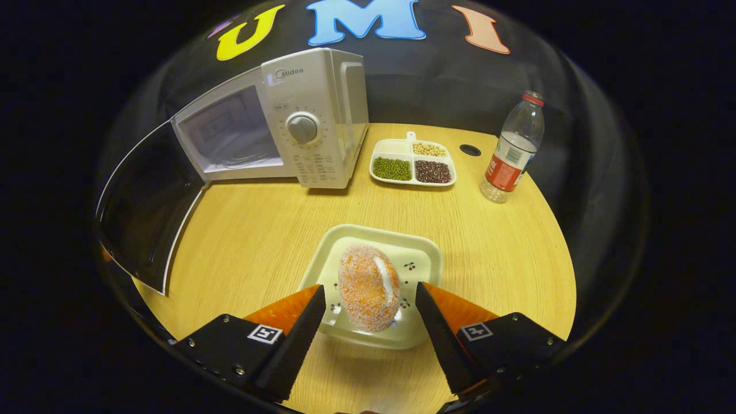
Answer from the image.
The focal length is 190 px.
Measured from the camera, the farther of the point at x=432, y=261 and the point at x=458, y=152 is the point at x=458, y=152.
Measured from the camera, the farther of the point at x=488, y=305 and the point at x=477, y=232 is the point at x=477, y=232.
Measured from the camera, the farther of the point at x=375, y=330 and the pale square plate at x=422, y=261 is the pale square plate at x=422, y=261.
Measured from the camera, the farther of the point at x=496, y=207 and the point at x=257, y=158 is the point at x=257, y=158.
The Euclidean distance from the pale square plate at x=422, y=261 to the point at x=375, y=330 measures 10.8 cm.
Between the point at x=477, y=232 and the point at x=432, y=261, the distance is 9.1 cm.
